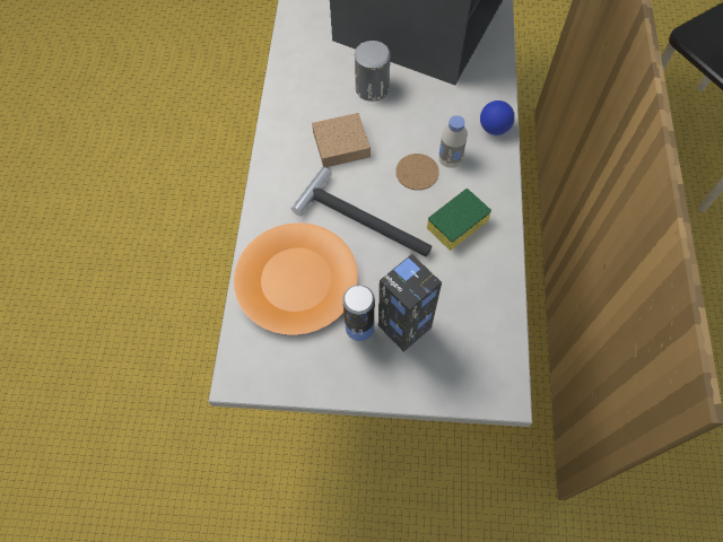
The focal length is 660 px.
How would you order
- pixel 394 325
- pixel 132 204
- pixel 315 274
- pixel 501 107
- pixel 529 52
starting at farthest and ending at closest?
1. pixel 529 52
2. pixel 132 204
3. pixel 501 107
4. pixel 315 274
5. pixel 394 325

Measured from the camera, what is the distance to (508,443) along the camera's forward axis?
74.35 inches

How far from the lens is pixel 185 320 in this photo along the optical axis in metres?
2.07

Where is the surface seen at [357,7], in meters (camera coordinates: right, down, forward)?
(-0.008, -0.557, 1.387)

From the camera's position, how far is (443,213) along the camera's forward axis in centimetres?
125.7

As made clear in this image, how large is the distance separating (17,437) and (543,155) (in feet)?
6.13

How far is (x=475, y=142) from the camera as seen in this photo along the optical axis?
4.524 ft

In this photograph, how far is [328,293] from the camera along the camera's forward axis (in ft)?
4.02

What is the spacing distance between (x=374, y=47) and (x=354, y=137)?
0.19m

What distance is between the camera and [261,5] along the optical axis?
2.68 metres

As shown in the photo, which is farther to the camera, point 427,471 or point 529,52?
point 529,52

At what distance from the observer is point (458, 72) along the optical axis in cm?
141.6

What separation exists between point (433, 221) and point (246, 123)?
4.467 feet

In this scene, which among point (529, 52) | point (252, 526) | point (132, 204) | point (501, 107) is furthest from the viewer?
point (529, 52)

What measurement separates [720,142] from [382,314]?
181.8cm

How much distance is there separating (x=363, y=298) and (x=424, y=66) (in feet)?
2.06

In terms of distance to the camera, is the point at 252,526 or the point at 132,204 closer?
the point at 252,526

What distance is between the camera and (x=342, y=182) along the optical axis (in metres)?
1.34

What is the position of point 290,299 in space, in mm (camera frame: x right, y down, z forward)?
(-131, 53, 1221)

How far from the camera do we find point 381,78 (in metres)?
1.37

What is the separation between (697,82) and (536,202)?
0.85 m

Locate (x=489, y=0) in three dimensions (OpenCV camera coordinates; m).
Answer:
(0.302, -0.637, 1.548)
